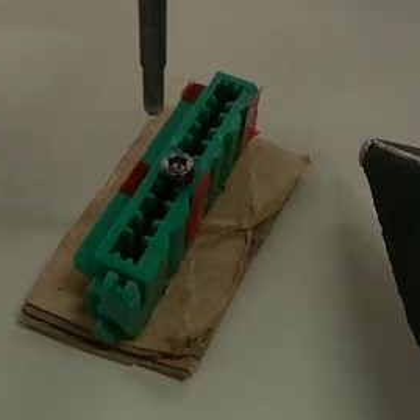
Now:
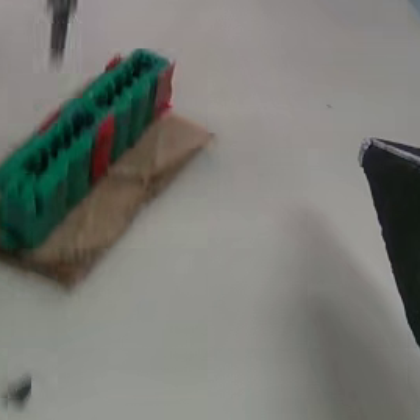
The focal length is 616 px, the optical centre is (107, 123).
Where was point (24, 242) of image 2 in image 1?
[126, 334]
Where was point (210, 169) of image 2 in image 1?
[318, 210]
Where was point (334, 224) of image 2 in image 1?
out of view
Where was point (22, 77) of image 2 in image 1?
[85, 115]
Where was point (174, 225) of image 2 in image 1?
[290, 288]
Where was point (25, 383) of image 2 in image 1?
out of view
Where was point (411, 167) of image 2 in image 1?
on the gripper
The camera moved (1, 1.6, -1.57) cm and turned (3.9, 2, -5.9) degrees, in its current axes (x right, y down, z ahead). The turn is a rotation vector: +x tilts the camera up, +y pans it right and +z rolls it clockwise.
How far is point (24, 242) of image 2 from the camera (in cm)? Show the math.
Same point in image 1: (126, 334)
Lens distortion: small
With the camera's turn undone = (126, 334) rotated by (-3.9, -2, 5.9) degrees = (80, 382)
Disparity in y = 382 - 242 = 140 px
Pixels from centre = 382 - 123 = 259 px
Depth = (focal length · move down - pixels from centre · move ahead) / disparity = (616 · 1.6 - 259 · (-1.57)) / 140 = (985.6 - (-406.63)) / 140 = 1392.23 / 140 = 9.9 cm
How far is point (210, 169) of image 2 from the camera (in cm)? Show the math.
Same point in image 1: (318, 210)
Lens distortion: small
With the camera's turn undone = (318, 210) rotated by (-3.9, -2, 5.9) degrees = (285, 272)
Disparity in y = 272 - 169 = 103 px
Pixels from centre = 272 - 123 = 149 px
Depth = (focal length · move down - pixels from centre · move ahead) / disparity = (616 · 1.6 - 149 · (-1.57)) / 103 = (985.6 - (-233.93)) / 103 = 1219.53 / 103 = 11.8 cm
